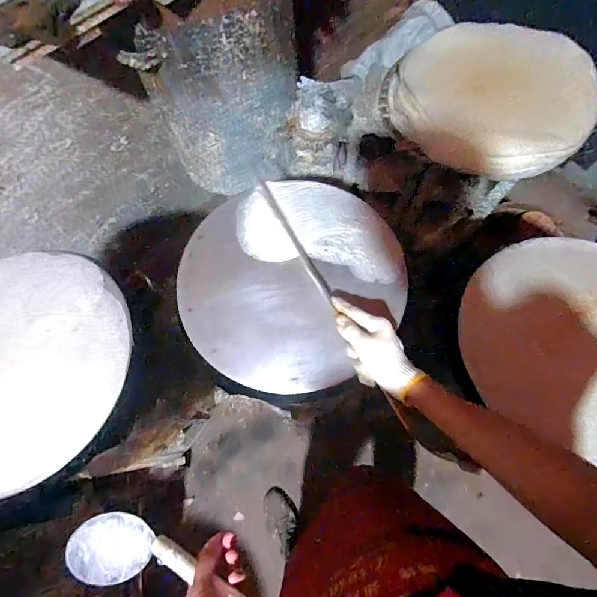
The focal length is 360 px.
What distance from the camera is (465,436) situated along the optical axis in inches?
16.19

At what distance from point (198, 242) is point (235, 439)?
83.4 centimetres

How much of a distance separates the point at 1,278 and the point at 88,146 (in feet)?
1.773

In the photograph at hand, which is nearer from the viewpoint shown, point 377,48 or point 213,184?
point 213,184

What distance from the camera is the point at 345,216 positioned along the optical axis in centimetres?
62.5

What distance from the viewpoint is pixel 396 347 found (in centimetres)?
46.4

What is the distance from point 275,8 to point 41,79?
55.1 centimetres

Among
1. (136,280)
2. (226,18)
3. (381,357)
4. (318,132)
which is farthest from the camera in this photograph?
(136,280)

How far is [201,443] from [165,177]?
36.12 inches

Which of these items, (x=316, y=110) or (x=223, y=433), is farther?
(x=223, y=433)

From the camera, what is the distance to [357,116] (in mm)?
796

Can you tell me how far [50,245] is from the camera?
3.513 feet

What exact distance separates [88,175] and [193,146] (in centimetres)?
37.5

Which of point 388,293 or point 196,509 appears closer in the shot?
point 388,293

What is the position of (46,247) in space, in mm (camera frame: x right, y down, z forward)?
(-740, -151, 1060)

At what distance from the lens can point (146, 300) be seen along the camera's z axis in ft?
4.444

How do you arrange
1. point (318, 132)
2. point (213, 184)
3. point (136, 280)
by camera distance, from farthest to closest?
point (136, 280) → point (213, 184) → point (318, 132)

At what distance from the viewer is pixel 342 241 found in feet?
1.991

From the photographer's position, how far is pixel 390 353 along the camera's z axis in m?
0.453

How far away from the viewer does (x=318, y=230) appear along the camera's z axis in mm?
616

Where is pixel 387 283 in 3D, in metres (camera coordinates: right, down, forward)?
(0.142, -0.023, 0.574)

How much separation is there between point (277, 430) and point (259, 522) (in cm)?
27.4

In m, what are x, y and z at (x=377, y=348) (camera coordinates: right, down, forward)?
(0.100, 0.064, 0.459)
